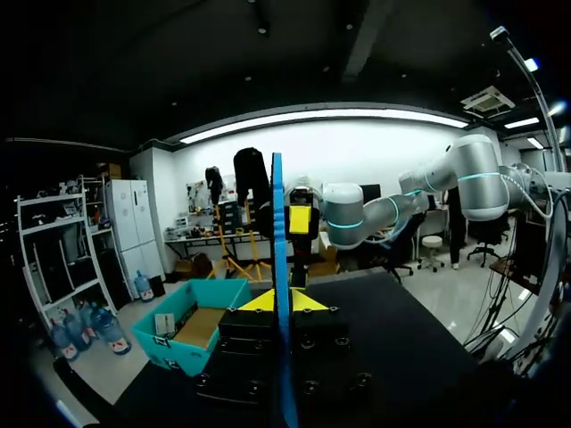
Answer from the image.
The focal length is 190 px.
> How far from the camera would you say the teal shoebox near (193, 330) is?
0.58 m
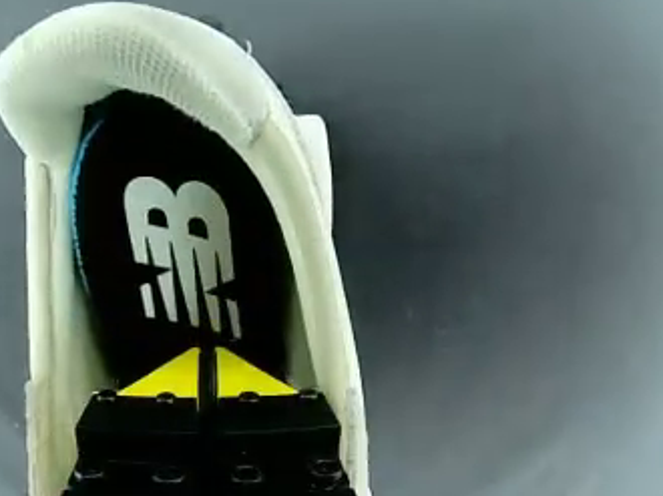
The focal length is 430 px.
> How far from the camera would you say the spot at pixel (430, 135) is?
0.18 m
